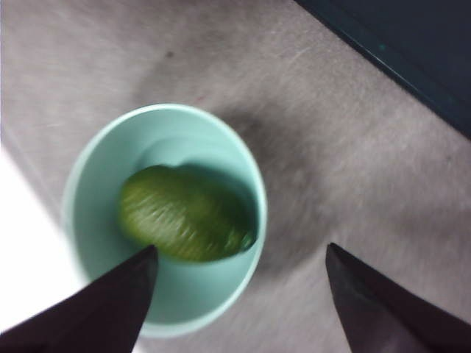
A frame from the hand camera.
[request] Work out how far left or right the avocado at pixel (183, 212) is from the claw.
[reply] 0.033 m to the left
[request] How far in front of the tool tip does the avocado at pixel (183, 212) sit along the approach axis, ignoring sideways offset?
[reply] 0.060 m
